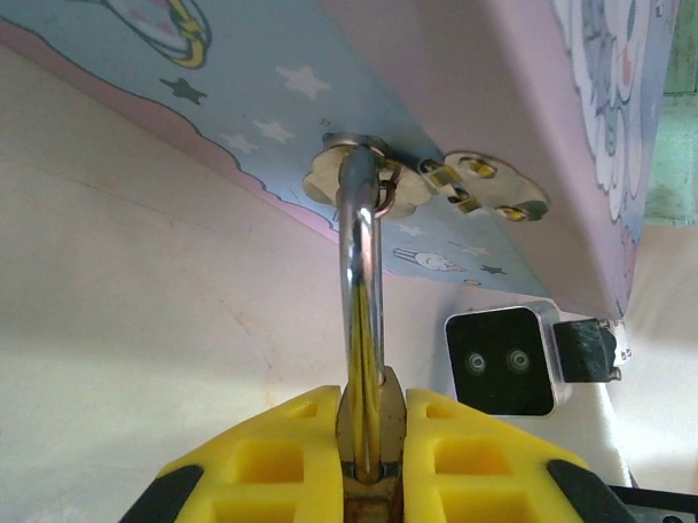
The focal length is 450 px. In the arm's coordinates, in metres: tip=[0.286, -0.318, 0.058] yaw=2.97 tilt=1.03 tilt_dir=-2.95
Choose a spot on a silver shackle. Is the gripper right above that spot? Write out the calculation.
Silver shackle: at (361, 271)
Spot straight below the gripper: (250, 370)
Error right in the picture ≈ -0.016 m (measured in the arm's xy plane; from this camera angle, the point appears right of the landing spot)
Error up in the picture ≈ 0.034 m
Picture right, in the arm's axes = (cos(yaw), sin(yaw)) = (cos(2.97), sin(2.97)) = (-0.985, 0.171)
Picture up, in the arm's axes = (-sin(yaw), cos(yaw)) = (-0.171, -0.985)
Move = error right × picture right + error up × picture up = -0.016 × (-0.985, 0.171) + 0.034 × (-0.171, -0.985) = (0.010, -0.036) m
Goal = tip + move = (0.286, -0.318) + (0.010, -0.036) = (0.296, -0.354) m
Distance to move = √(0.010² + (-0.036)²) = 0.037 m
Lined up (within 0.02 m)? 0.037 ≥ 0.02, so no
